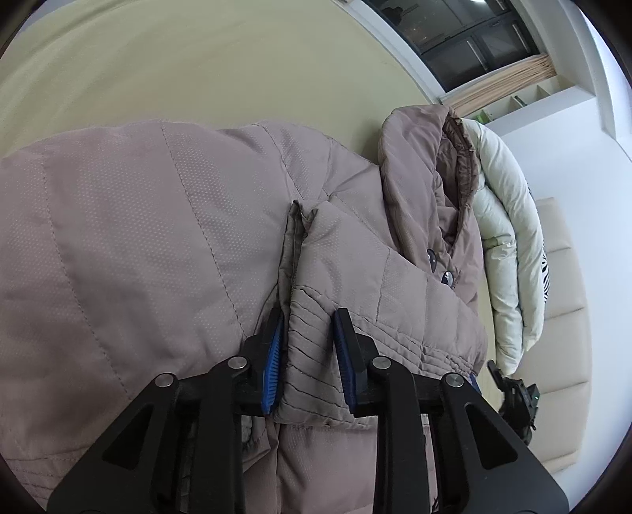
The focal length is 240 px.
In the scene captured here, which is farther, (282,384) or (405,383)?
(282,384)

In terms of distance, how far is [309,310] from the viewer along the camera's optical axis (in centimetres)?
11.6

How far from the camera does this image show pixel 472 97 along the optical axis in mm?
1924

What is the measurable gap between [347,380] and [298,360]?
3.1 cm

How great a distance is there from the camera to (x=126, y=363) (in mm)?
79

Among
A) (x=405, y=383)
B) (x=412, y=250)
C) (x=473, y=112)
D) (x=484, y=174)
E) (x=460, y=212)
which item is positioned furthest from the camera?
(x=473, y=112)

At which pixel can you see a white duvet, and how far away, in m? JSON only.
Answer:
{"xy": [510, 237], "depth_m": 0.572}

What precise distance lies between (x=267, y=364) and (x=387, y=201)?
19.2cm

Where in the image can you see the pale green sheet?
(198, 59)

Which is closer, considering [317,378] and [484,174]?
[317,378]

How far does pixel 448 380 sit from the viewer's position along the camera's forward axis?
0.210ft

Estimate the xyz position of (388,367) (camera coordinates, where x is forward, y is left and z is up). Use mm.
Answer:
(75, -27, -38)

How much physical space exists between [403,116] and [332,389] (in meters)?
0.330

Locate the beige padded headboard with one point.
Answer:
[565,316]

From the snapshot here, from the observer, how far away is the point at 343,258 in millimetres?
137

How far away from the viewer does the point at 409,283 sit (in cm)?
16.8

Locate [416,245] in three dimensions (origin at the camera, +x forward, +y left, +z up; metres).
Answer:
(0.217, -0.101, 0.010)

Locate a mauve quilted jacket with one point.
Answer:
(138, 237)

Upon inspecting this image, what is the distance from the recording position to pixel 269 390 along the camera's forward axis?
7.4cm

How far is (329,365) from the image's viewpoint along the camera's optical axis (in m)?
0.109

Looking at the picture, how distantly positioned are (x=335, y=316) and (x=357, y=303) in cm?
2.3
